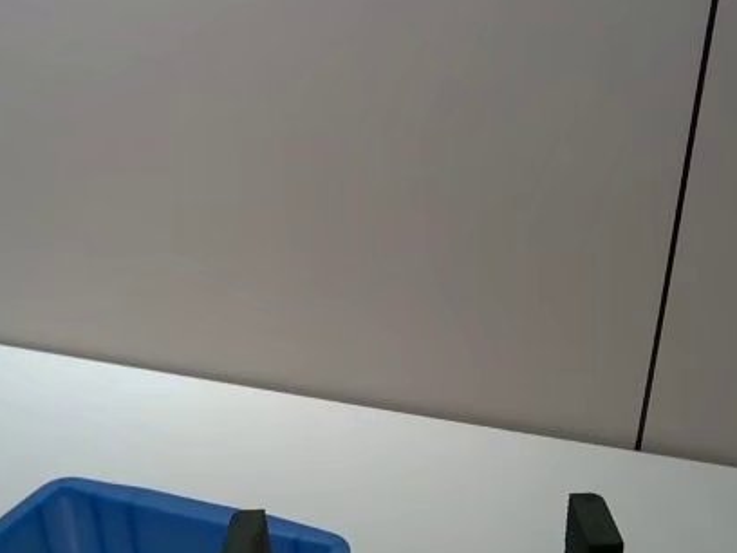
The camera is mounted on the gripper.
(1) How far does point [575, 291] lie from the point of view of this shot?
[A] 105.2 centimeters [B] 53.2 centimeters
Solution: [B] 53.2 centimeters
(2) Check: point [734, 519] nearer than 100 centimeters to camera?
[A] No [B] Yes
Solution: [B] Yes
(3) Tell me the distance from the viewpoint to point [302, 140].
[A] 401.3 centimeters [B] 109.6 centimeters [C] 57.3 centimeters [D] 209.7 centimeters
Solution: [C] 57.3 centimeters
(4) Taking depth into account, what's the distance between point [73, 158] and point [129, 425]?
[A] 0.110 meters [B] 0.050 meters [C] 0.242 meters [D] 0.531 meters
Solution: [C] 0.242 meters
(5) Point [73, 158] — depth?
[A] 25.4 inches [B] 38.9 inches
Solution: [A] 25.4 inches
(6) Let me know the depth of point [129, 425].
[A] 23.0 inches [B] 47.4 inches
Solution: [A] 23.0 inches
